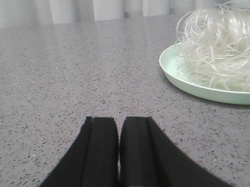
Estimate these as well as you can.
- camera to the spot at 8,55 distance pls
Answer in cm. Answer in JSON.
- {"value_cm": 47.5}
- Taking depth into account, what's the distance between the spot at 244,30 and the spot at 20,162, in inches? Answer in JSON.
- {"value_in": 10.8}
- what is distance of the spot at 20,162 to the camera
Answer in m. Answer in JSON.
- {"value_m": 0.222}
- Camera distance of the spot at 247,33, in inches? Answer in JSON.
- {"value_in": 11.5}
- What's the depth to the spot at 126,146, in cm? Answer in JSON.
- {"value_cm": 9.5}
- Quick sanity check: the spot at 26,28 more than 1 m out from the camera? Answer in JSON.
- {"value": false}
